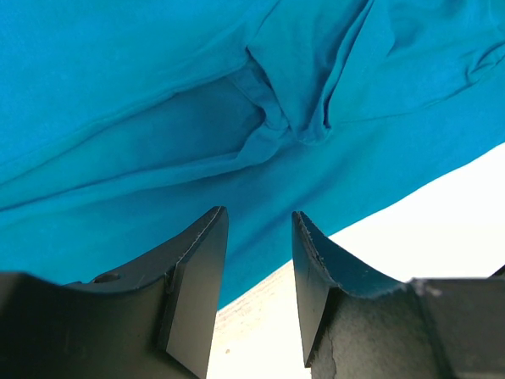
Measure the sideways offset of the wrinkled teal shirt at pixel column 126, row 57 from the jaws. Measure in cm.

left: 6.2 cm

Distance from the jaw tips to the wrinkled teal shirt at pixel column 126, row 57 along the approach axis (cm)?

5.9 cm

